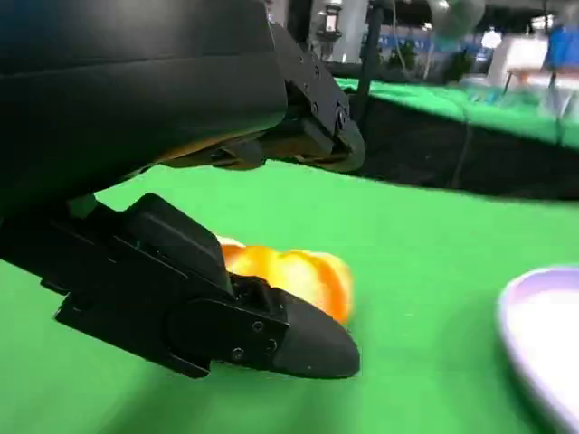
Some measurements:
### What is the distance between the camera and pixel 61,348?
Roughly 17.9 cm.

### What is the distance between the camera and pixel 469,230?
Roughly 37.8 cm.

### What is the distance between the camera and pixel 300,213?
Roughly 37.8 cm.

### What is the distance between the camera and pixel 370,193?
Roughly 45.9 cm.

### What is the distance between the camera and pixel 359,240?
Roughly 33.3 cm.

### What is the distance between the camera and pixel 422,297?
Roughly 25.6 cm.

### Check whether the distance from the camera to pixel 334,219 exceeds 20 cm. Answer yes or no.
Yes.

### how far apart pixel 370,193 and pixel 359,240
Roughly 14.2 cm.

